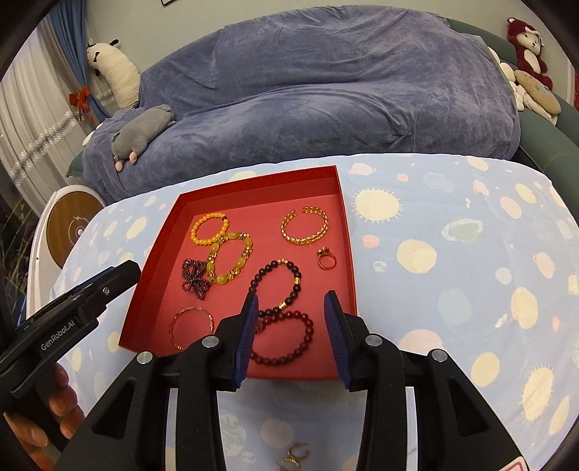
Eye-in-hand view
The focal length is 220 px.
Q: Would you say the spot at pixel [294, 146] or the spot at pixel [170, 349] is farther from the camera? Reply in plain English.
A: Between the spot at pixel [294, 146] and the spot at pixel [170, 349], the one lying at greater depth is the spot at pixel [294, 146].
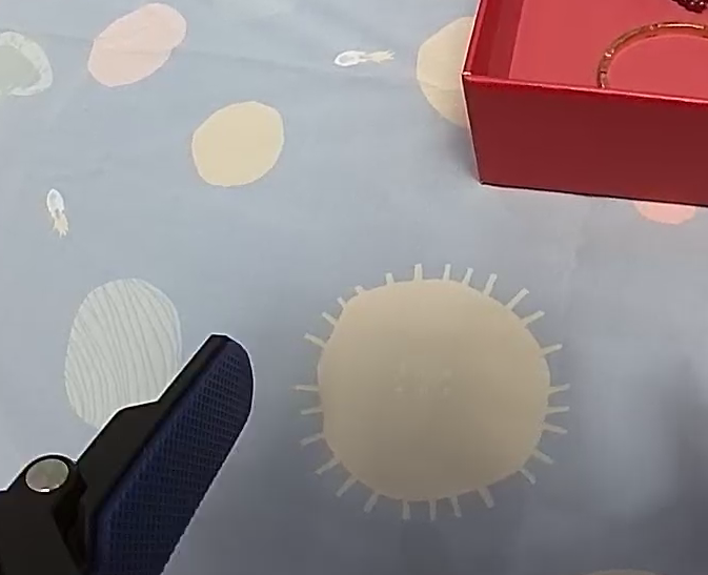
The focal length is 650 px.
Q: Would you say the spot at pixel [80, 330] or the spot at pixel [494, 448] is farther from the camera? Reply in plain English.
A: Between the spot at pixel [80, 330] and the spot at pixel [494, 448], the one lying at greater depth is the spot at pixel [80, 330].
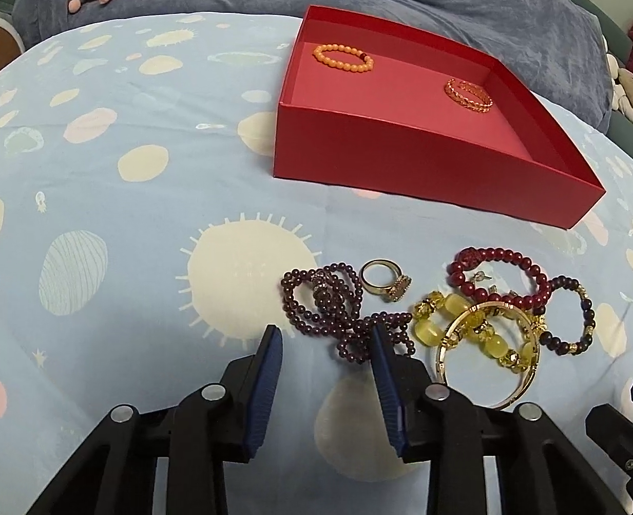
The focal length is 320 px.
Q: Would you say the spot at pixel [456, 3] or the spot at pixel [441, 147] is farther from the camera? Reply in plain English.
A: Between the spot at pixel [456, 3] and the spot at pixel [441, 147], the one lying at greater depth is the spot at pixel [456, 3].
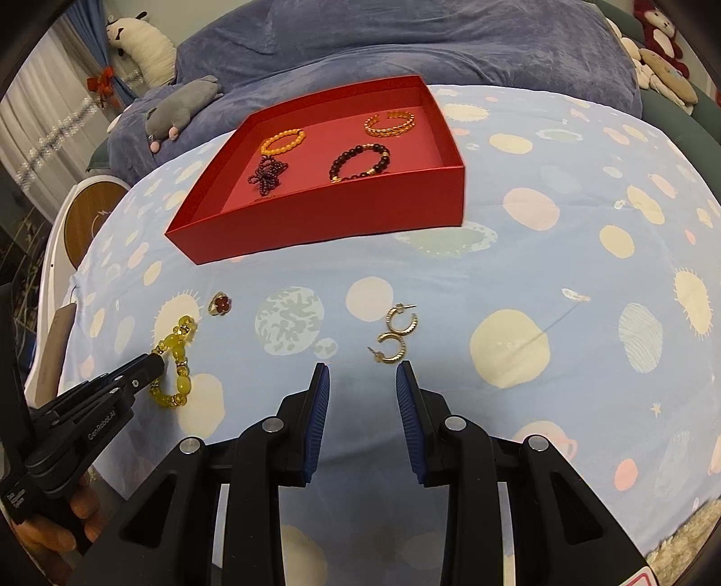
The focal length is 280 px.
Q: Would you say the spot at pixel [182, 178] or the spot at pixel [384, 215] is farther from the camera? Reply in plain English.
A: Between the spot at pixel [182, 178] and the spot at pixel [384, 215], the one lying at greater depth is the spot at pixel [182, 178].
